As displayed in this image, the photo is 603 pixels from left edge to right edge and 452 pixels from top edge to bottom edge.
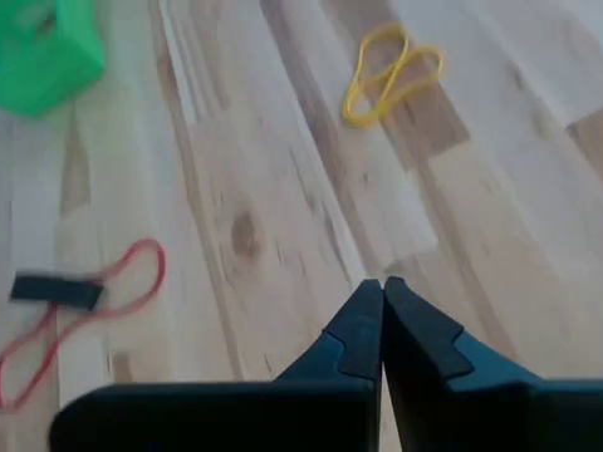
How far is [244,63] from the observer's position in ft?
1.057

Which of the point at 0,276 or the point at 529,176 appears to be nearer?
the point at 529,176

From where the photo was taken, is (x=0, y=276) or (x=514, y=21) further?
(x=0, y=276)

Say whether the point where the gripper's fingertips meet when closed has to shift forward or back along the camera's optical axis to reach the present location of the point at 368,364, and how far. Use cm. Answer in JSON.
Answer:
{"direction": "back", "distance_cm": 4.7}

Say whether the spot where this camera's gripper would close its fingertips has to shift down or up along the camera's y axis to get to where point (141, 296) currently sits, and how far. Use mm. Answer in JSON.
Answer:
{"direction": "down", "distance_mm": 29}

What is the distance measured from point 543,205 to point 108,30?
41.3 centimetres

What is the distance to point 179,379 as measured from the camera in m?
0.252

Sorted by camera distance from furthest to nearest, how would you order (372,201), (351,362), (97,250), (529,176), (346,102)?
1. (97,250)
2. (346,102)
3. (372,201)
4. (529,176)
5. (351,362)

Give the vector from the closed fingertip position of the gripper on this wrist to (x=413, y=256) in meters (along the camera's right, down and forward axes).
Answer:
(0.040, -0.002, 0.111)

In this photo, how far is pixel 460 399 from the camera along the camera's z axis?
50 millimetres

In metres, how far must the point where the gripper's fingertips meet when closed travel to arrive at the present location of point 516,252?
0.126

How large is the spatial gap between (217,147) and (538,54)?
0.717ft

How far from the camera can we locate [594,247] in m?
0.184

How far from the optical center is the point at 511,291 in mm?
193

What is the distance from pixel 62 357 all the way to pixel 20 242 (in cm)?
11.4

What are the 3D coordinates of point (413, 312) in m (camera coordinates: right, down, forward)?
(0.023, 0.017, 0.080)

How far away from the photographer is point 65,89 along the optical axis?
0.384 m

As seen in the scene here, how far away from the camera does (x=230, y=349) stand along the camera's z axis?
245 mm

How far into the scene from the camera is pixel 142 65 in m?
0.370

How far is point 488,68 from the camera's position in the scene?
0.779 feet

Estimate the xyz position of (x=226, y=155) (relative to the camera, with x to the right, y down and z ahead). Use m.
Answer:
(-0.052, -0.050, 0.297)

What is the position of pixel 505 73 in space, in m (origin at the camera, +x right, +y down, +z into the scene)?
(0.122, -0.092, 0.232)

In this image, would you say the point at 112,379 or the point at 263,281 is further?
the point at 112,379

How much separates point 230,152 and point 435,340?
251 mm

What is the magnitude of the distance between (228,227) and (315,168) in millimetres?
70

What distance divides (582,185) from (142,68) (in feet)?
1.151

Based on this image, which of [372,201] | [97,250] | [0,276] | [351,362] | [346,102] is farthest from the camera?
[0,276]
